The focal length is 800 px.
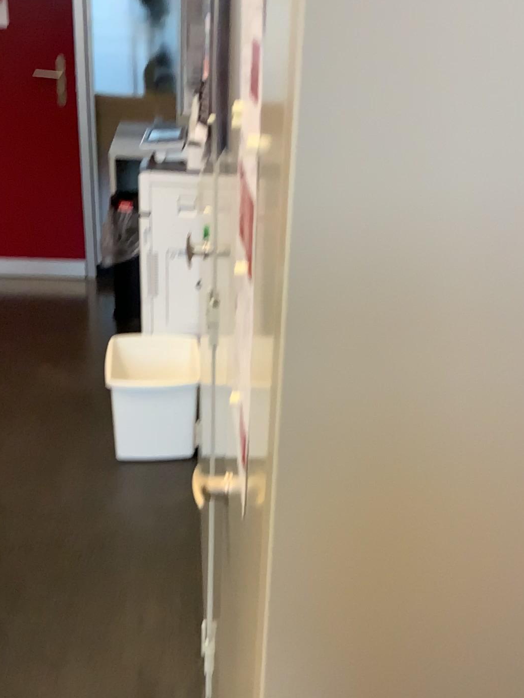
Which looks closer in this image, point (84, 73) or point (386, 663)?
point (386, 663)

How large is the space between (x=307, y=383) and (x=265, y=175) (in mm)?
165

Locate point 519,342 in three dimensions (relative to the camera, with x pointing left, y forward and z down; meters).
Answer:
(-0.14, 0.42, 0.00)

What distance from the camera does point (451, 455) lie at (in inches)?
17.4

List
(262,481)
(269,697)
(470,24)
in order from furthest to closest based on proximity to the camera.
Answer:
(262,481) > (269,697) > (470,24)

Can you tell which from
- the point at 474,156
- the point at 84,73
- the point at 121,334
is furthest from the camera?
the point at 84,73

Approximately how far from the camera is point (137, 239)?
387 cm

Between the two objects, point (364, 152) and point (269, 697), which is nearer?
point (364, 152)

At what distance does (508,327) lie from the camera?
42cm

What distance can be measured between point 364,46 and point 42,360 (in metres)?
3.22

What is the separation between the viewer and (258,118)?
51 cm

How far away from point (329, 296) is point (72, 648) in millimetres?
1792

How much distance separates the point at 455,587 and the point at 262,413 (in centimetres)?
16

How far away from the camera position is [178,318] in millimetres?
3121

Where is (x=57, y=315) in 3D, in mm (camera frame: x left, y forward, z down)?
(978, 3887, -159)

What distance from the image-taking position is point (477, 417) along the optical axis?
43cm

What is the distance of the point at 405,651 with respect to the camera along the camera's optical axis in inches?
19.6

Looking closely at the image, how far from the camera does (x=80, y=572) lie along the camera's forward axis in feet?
7.24

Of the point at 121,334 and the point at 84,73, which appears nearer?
the point at 121,334

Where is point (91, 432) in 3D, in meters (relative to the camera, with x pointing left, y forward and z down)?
(0.61, 2.90, 0.30)

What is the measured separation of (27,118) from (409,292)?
418 cm

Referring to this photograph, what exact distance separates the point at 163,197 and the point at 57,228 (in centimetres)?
135

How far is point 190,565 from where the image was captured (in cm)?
224
